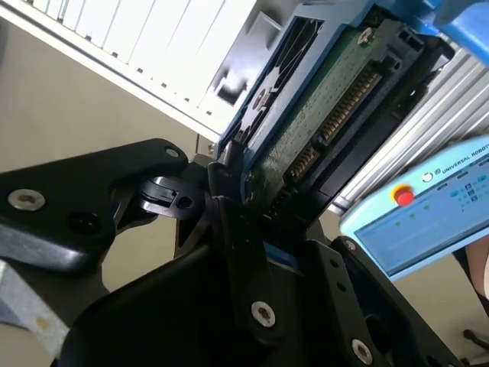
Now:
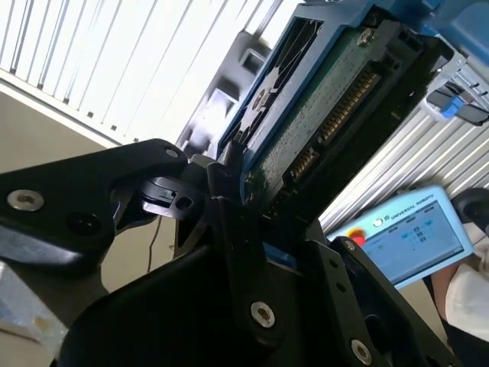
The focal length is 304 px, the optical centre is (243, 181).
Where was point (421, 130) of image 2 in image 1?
[481, 69]
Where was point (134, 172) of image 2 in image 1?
on the gripper
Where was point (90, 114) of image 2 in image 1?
[114, 54]
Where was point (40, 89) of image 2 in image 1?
[60, 22]
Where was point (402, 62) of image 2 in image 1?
moved
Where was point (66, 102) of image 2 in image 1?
[88, 39]
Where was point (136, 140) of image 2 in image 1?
[164, 84]
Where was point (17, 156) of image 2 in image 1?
[22, 138]
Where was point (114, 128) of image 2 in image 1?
[140, 70]
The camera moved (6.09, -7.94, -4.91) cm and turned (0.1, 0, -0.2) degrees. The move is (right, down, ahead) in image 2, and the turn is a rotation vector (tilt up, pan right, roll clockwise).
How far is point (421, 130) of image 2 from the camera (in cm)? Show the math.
Match in image 1: (481, 69)
Lens distortion: small
Corrected for the turn = (481, 69) rotated by (-0.1, 0, 0.2) degrees = (481, 70)
Disparity in x = 481 − 421 = 60 px
Pixels from centre = 481 − 243 = 238 px
Depth = (focal length × move right − pixels from centre × move ahead) ÷ disparity = (304 × 6.09 − 238 × (-4.91)) ÷ 60 = (1851.36 − (-1168.58)) ÷ 60 = 3019.94 ÷ 60 = 50.3 cm
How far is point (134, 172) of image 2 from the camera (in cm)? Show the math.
Match in image 1: it moves with the camera, so can't triangulate
Depth by eye ≈ 9.3 cm
